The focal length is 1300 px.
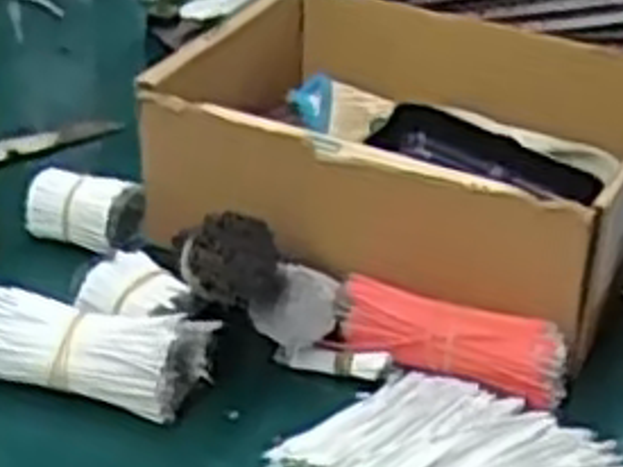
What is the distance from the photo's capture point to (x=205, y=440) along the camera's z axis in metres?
0.50

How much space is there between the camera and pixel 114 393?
1.666ft

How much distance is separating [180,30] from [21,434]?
1.407 feet

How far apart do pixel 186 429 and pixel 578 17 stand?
41.1cm

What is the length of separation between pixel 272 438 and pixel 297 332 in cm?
5.3

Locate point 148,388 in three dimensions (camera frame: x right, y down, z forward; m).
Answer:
(-0.063, 0.060, 0.501)

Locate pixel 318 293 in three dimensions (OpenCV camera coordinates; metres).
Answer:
(0.003, 0.025, 0.536)

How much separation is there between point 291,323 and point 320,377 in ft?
0.09

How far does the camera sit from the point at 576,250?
513 millimetres

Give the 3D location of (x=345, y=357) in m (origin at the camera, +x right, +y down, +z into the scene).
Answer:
(0.014, 0.051, 0.538)

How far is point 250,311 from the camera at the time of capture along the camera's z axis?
534 mm

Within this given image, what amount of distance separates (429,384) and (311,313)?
5.6cm

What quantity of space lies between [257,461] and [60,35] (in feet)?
1.85

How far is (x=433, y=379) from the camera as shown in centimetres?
53.1

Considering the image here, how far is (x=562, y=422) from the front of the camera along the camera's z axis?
0.51 meters

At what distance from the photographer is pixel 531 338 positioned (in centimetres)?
52.2

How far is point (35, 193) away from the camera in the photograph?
0.62 meters

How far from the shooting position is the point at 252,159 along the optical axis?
0.57m
